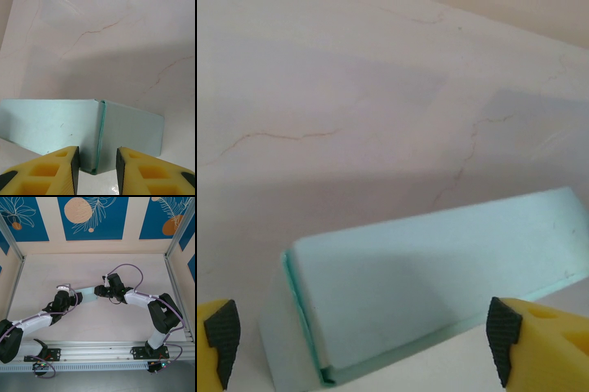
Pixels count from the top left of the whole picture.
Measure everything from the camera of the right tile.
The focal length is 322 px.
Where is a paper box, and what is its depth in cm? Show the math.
Location: (423, 273)
Endpoints: (413, 216), (438, 343)
Span in the image = √((438 − 413)² + (343 − 216)²) = 129 px
Physical span ≈ 4.4 cm
Depth = focal length × physical span / span in the image = 322 × 4.4 / 129 = 11.0 cm
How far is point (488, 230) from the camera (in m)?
0.132
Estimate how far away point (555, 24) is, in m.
0.538
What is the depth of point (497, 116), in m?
0.364
